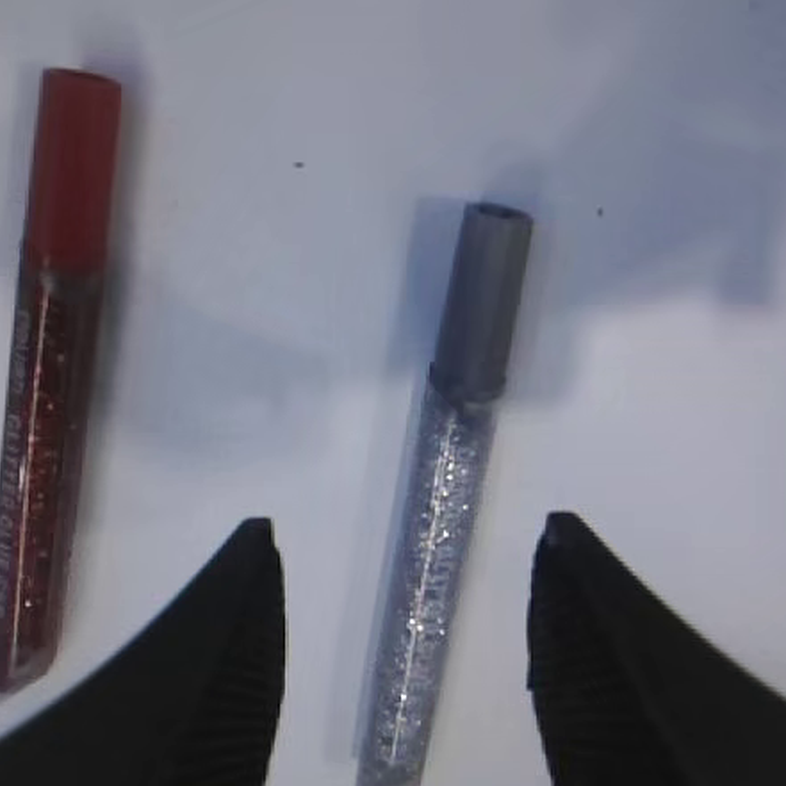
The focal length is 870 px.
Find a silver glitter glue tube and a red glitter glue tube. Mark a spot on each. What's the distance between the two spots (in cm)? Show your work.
Silver glitter glue tube: pixel (446, 499), depth ≈ 16.1 cm
Red glitter glue tube: pixel (52, 373), depth ≈ 15.9 cm
Gap in the image plane ≈ 7.5 cm
Depth gap = 16.1 - 15.9 = 0.2 cm
Distance = sqrt(gap in the image plane^2 + depth gap^2) = sqrt(7.5^2 + 0.2^2) = 7.5 cm
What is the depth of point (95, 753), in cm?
6.8
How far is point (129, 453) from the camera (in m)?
0.176
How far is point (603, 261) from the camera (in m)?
0.154
